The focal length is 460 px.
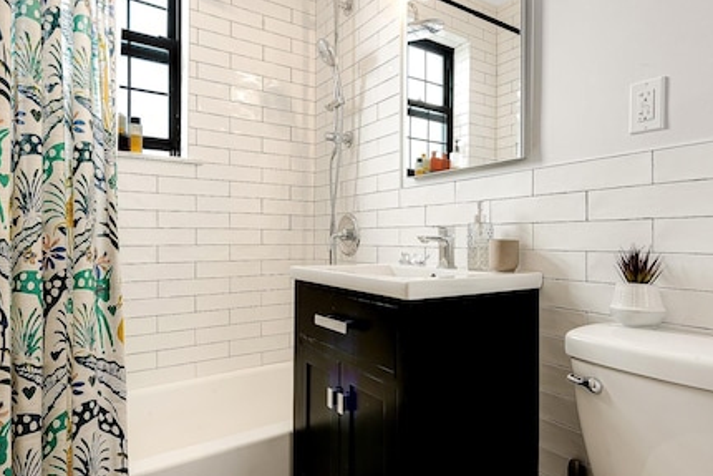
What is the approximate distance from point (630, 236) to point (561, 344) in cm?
35

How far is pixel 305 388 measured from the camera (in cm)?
147

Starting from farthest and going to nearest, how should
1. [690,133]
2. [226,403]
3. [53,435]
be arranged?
[226,403] → [53,435] → [690,133]

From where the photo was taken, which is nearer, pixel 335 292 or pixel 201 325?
pixel 335 292

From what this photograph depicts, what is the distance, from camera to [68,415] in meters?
1.26

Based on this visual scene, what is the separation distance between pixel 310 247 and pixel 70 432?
4.76ft

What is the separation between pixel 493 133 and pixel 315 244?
1.32 metres

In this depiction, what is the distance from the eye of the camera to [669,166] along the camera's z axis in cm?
99

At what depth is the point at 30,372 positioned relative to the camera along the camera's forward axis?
3.86ft

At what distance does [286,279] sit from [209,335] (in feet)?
1.56

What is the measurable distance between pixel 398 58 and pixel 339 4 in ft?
2.16

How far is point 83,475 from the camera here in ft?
4.15

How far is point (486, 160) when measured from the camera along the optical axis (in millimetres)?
1440

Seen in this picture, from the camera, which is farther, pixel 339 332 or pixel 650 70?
pixel 339 332

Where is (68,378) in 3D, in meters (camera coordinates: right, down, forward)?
(-0.76, 0.38, 1.26)

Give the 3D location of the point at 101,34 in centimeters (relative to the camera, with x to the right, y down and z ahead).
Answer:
(-74, -59, 138)

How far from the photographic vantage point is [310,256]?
2.52m

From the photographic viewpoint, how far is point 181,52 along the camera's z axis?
2284 mm

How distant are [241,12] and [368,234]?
130 cm

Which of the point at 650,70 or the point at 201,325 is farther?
the point at 201,325

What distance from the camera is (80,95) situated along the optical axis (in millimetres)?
1289

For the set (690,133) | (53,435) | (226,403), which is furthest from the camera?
(226,403)

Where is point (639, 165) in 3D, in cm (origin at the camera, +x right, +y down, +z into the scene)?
(67, -17, 104)
